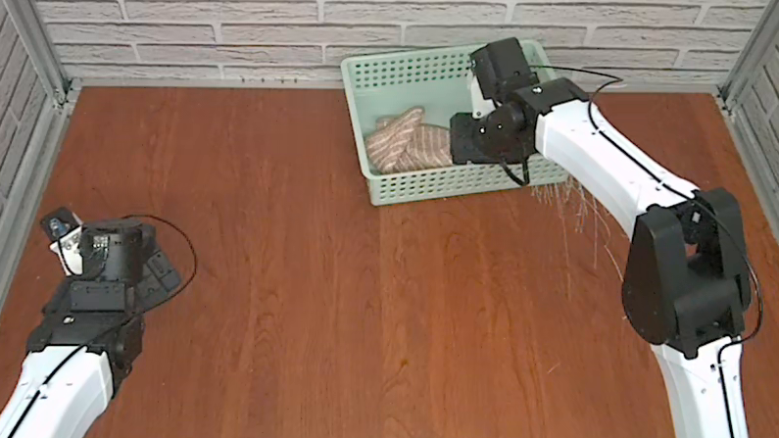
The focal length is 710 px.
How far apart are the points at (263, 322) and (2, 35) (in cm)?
60.4
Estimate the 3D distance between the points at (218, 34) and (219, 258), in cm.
39.2
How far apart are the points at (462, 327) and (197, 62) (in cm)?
64.5
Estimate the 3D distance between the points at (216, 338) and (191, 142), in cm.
35.2
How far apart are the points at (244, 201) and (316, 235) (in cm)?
13.0
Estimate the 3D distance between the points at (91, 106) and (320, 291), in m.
0.537
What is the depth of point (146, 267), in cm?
79.3
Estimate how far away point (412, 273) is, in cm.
100.6
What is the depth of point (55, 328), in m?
0.609
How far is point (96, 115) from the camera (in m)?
1.208
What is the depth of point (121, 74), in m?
1.264
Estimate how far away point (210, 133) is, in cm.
116.6
